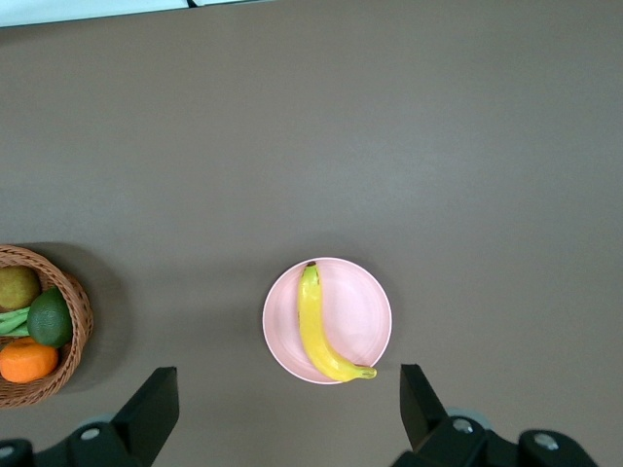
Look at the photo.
1. The banana at (319,326) on the left side of the tool? True or false?
False.
2. The pink plate at (364,311) on the left side of the tool? True or false?
False.
3. What distance along the pointing axis separates the jaws from the pink plate at (364,311)? Answer in m. No need to be exact. Just the number.
0.42
4. How much reach is still needed along the approach axis to get level with the banana at (319,326)? Answer in m. No need to be exact. Just the number.
0.39
